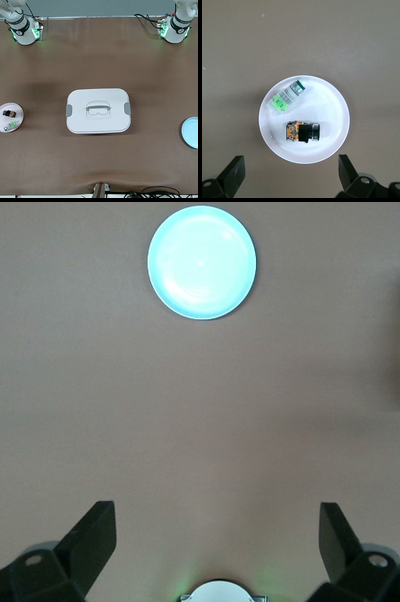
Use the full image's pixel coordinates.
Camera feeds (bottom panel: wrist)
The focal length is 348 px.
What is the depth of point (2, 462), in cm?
68.7
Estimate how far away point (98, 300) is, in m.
0.621
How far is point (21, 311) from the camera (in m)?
0.628
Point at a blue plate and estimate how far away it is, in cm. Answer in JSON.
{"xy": [201, 261], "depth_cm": 59.7}
